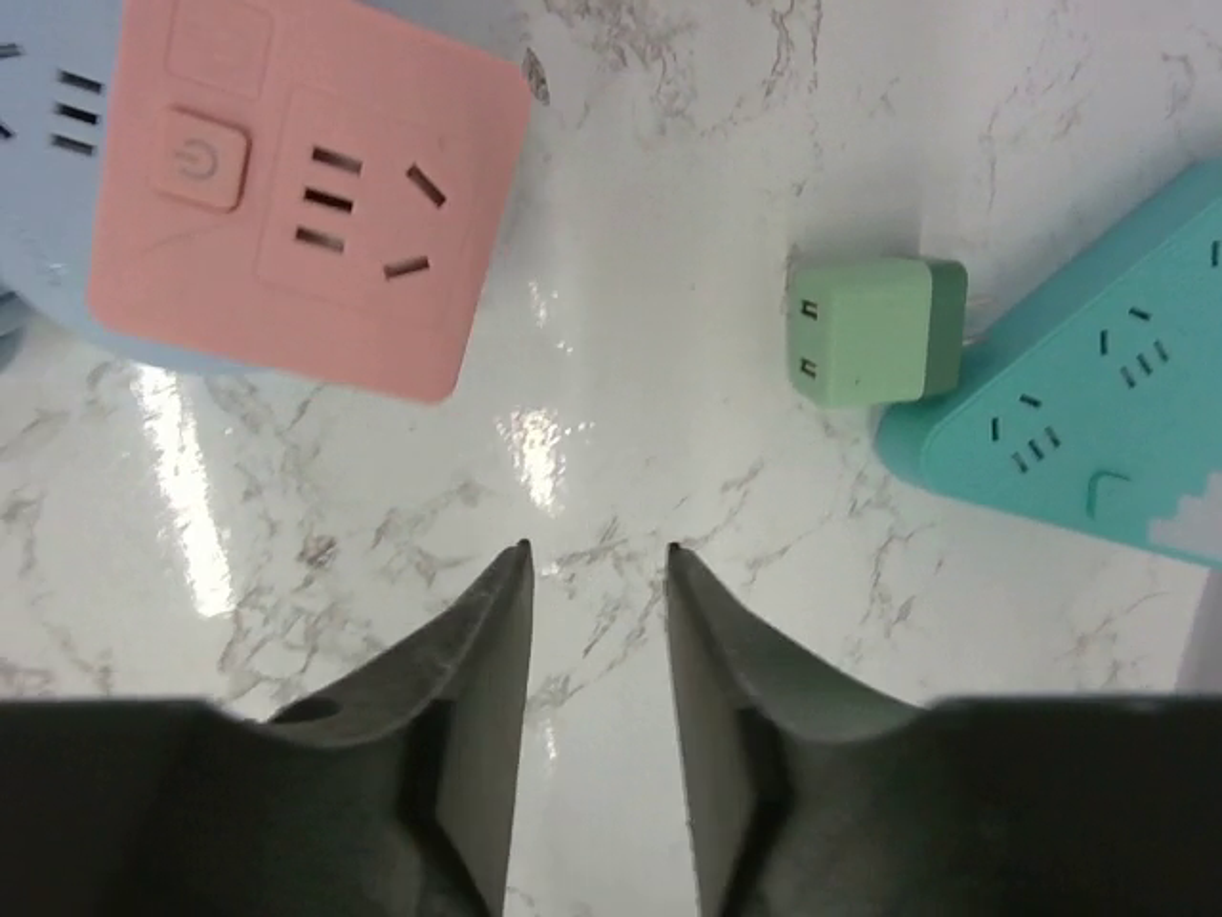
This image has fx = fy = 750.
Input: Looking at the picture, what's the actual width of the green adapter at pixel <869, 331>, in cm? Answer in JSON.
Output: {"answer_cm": 5.1}
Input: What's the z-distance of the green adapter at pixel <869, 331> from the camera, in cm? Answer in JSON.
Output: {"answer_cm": 21.5}
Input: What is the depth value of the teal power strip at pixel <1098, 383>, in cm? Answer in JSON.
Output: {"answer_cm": 22.9}
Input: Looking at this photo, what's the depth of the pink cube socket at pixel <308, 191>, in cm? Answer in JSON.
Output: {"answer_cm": 11.8}
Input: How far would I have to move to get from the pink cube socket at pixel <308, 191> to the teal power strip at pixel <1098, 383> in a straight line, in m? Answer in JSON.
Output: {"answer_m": 0.230}
